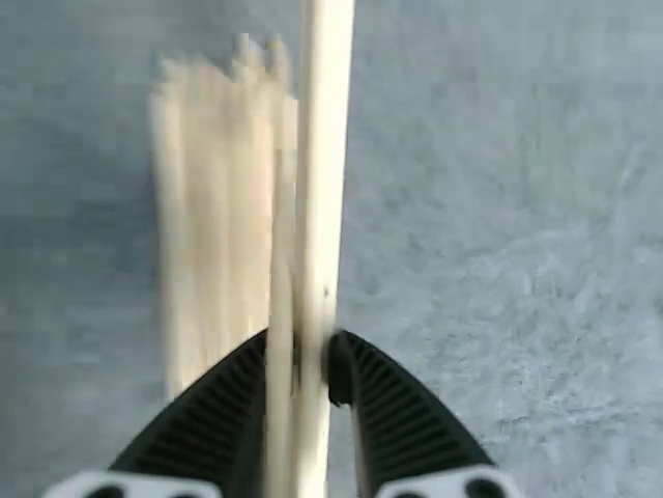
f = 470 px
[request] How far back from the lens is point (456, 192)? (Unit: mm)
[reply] about 201mm
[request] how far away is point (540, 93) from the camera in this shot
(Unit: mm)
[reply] about 201mm
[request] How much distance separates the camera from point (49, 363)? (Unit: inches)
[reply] about 7.6in
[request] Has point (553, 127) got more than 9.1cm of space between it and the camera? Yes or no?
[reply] yes
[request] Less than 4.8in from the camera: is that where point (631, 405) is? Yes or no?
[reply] no
